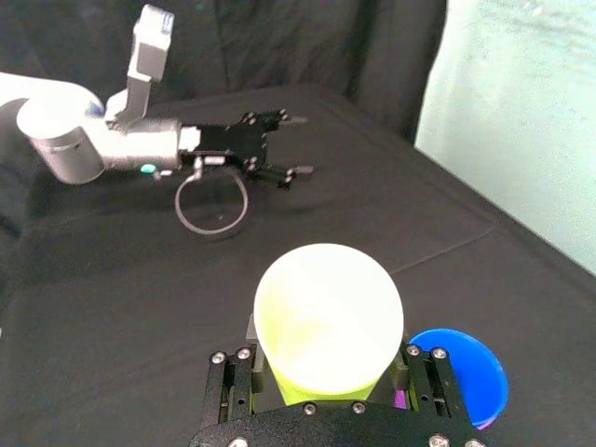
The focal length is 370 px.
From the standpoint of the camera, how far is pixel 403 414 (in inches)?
4.71

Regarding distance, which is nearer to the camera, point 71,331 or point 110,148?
point 71,331

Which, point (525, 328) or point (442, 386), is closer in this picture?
point (442, 386)

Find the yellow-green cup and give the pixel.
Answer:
(329, 321)

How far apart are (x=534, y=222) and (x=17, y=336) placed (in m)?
0.870

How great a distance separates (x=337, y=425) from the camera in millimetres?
117

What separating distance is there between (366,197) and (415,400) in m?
0.400

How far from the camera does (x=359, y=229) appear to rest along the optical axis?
1.554 ft

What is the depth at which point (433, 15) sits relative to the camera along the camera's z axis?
761 mm

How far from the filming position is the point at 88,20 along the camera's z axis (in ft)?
2.168

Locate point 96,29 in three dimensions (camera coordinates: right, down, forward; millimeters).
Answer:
(-381, -372, 675)

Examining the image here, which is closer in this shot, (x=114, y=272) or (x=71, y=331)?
(x=71, y=331)

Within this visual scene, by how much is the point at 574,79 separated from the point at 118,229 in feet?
2.485

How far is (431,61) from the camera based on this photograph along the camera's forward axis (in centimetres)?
79.5

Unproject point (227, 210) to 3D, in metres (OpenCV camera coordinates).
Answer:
(-0.101, -0.025, 0.501)

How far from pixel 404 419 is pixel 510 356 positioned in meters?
0.279

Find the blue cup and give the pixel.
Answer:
(463, 374)

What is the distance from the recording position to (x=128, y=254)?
43.8cm

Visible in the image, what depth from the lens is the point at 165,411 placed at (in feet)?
0.990
